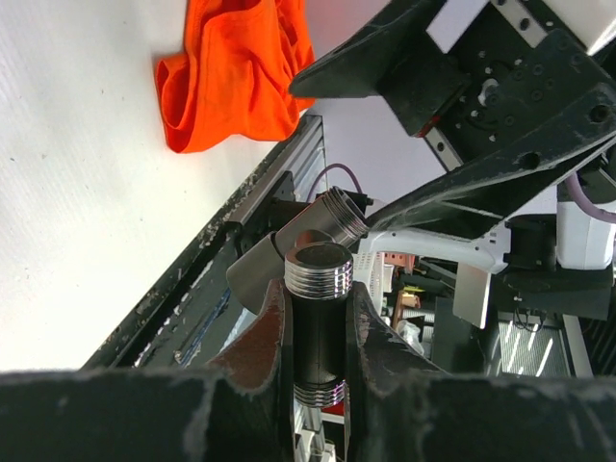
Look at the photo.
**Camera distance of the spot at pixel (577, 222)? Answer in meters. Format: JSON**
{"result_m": 0.409}

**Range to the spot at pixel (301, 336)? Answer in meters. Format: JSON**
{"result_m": 0.092}

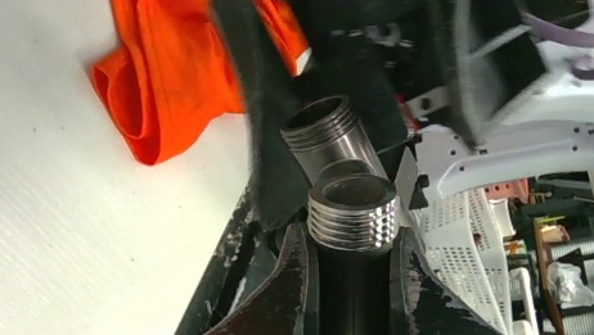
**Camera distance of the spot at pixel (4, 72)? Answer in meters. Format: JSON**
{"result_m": 0.352}

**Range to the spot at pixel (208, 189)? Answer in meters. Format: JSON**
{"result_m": 0.501}

